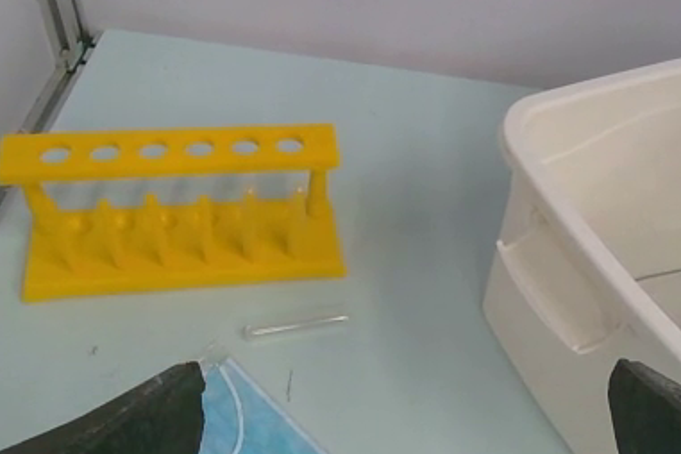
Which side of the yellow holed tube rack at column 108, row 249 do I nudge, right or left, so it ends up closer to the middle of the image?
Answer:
Left.
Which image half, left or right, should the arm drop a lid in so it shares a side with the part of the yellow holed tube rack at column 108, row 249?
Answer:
Left.
